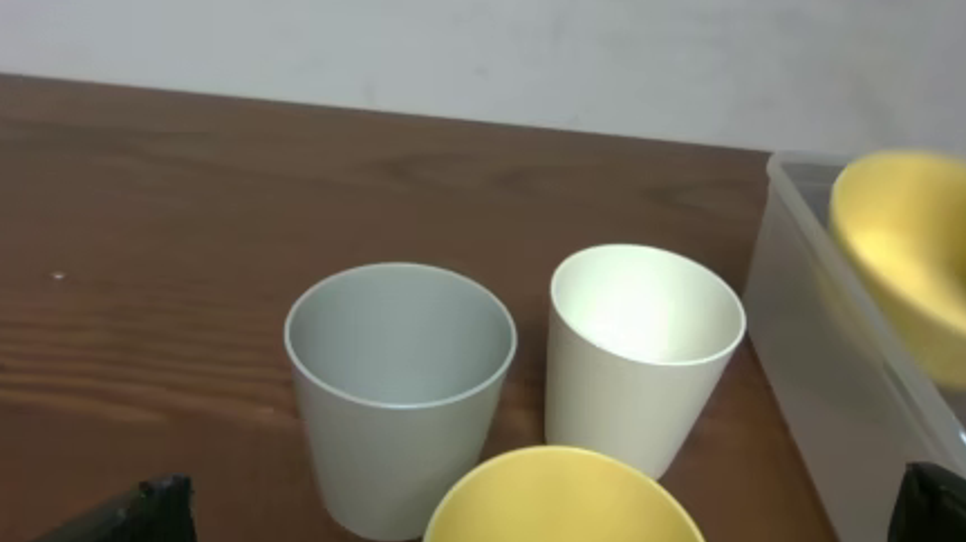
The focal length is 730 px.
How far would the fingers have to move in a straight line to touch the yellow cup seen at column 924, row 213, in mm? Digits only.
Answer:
346
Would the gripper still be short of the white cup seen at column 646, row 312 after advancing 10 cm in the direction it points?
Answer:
yes
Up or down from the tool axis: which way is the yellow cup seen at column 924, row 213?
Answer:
down
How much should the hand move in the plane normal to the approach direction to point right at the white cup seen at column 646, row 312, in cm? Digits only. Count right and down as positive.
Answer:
(+5.1, +9.4)
